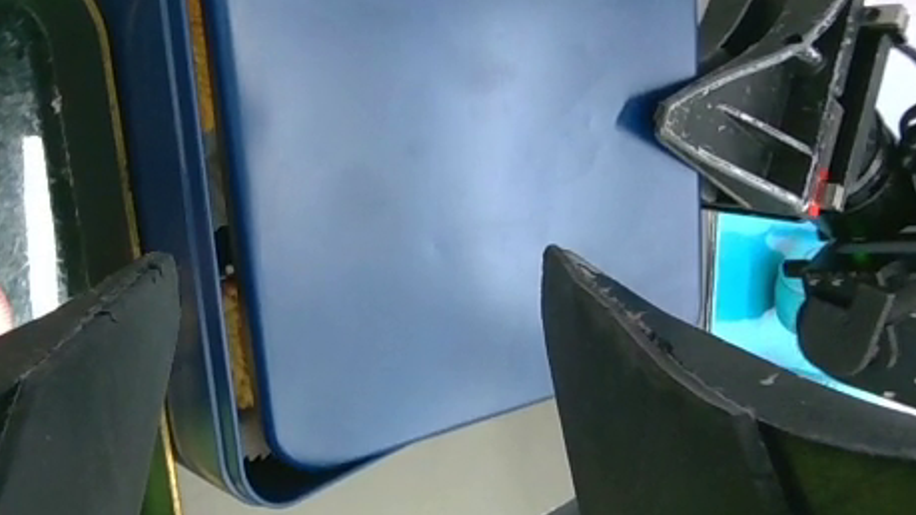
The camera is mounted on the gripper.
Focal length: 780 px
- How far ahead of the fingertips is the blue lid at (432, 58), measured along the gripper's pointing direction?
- 103 mm
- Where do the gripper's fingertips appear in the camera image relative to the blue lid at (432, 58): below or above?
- below
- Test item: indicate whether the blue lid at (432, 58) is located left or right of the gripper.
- right
